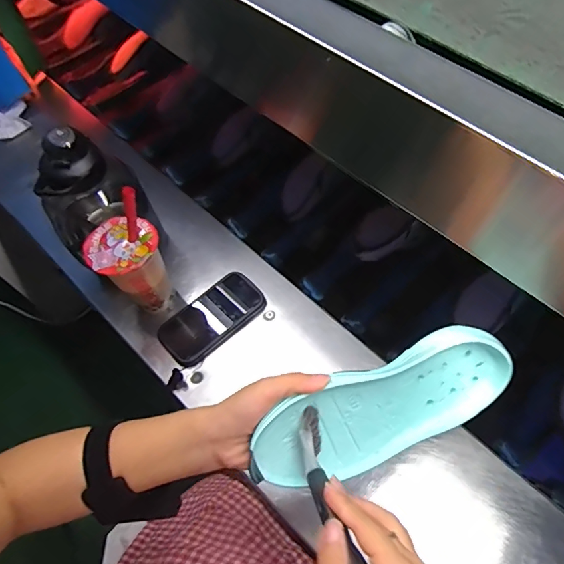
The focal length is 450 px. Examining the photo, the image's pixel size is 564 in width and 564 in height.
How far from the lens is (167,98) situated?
1.047 m

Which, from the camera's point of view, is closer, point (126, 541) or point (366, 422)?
point (366, 422)

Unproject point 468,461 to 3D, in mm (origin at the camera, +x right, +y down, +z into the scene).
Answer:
(234, 225, 531)

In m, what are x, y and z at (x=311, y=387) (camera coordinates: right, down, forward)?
(0.024, 0.086, 0.357)

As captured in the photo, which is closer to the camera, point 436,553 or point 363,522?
point 363,522

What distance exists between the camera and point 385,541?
265 mm

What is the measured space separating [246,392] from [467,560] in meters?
0.356

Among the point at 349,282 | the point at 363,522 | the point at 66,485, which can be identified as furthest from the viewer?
the point at 349,282

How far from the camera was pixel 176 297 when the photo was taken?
71.5 centimetres

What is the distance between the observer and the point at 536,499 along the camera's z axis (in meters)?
0.498

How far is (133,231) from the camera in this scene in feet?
1.968

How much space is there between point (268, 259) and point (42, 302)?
919 millimetres

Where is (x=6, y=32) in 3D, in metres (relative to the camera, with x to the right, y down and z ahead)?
(-0.548, -0.496, 0.996)

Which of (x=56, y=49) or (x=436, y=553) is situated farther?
(x=56, y=49)

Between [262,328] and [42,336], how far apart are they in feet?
4.750

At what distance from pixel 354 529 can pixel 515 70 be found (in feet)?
1.023

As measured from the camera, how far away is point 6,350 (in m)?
1.787

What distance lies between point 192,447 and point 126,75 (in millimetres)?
1037

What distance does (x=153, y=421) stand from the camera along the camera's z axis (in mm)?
383

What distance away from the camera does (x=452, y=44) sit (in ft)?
0.989

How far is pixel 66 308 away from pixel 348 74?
3.769ft

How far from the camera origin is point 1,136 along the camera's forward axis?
0.953 meters

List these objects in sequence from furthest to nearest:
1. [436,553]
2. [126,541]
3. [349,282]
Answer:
[349,282]
[126,541]
[436,553]
